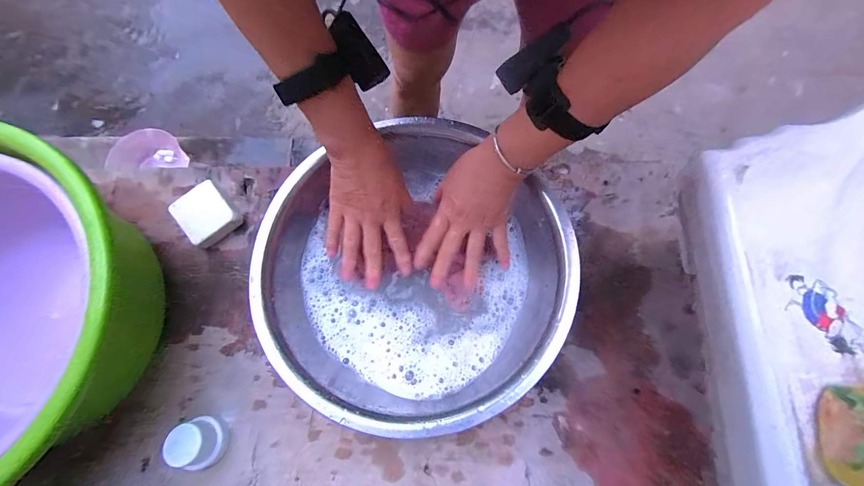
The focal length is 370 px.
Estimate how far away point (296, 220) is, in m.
0.40
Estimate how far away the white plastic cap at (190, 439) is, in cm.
44.3
